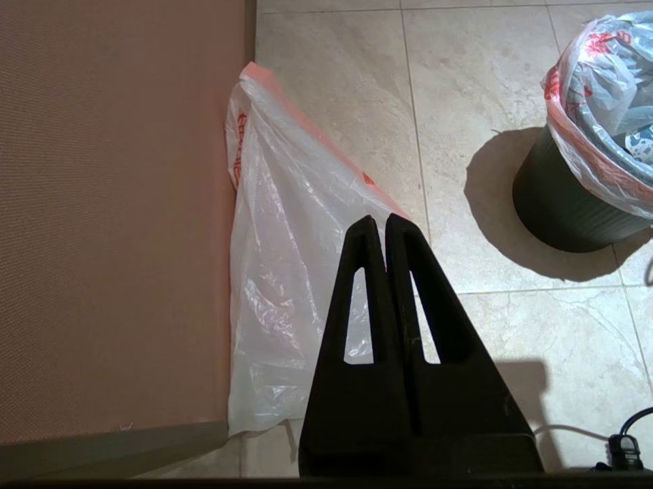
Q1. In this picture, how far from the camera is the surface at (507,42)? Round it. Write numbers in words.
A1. eighty-seven centimetres

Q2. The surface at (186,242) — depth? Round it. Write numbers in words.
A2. thirty-nine centimetres

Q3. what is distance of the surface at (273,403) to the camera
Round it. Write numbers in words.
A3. fifty-three centimetres

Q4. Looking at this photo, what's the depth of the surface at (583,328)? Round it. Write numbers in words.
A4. sixty-eight centimetres

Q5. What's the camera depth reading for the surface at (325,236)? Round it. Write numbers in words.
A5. fifty-three centimetres

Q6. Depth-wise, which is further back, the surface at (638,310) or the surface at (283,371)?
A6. the surface at (638,310)

